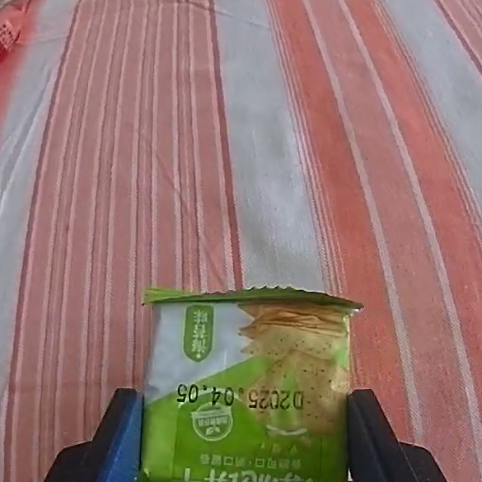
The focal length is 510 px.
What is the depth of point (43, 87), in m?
0.230
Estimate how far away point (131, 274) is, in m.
0.168
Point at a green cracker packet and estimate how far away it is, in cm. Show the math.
Pixel: (251, 399)
Edges: (143, 399), (345, 401)
Size in the image = √((345 - 143)² + (401 - 399)²) = 202 px
Real size ≈ 4.5 cm
Distance = focal length × real size / size in the image = 510 × 4.5 / 202 = 11.4 cm
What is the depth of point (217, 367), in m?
0.109
